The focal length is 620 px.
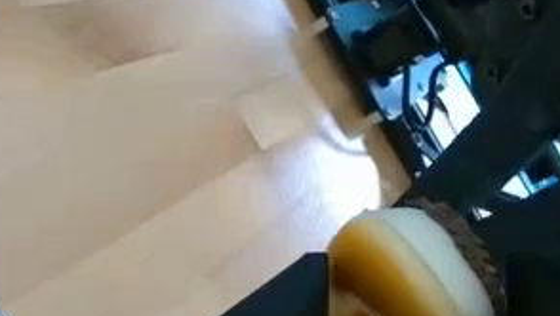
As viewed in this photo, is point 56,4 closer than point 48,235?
No

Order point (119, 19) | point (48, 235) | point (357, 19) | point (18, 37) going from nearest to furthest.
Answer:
point (48, 235)
point (18, 37)
point (119, 19)
point (357, 19)

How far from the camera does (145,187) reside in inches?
15.03

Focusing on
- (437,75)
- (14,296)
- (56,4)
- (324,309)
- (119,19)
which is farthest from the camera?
(437,75)

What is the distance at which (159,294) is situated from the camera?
1.164 ft

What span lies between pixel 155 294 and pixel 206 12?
0.239 m

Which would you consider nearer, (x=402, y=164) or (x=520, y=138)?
(x=520, y=138)

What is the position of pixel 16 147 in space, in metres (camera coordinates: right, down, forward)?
(-0.134, -0.005, 0.331)

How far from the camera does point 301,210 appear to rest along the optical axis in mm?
481

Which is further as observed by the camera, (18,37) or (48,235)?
(18,37)

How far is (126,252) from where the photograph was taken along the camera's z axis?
0.352m

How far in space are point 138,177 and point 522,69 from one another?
289mm

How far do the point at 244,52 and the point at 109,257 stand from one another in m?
0.229

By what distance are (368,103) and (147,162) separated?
301mm

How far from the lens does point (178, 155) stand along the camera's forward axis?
41.1 centimetres

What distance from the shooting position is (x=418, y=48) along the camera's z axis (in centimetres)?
59.2

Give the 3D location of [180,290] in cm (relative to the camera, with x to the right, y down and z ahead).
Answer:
(-5.8, 7.8, 36.7)

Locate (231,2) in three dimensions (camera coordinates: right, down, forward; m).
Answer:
(-0.039, -0.130, 0.526)

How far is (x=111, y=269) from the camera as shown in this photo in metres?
0.341

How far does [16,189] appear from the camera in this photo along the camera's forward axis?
1.054 feet

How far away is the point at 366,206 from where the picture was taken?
0.551 metres

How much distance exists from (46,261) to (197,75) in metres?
0.188

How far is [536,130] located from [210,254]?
0.297 m
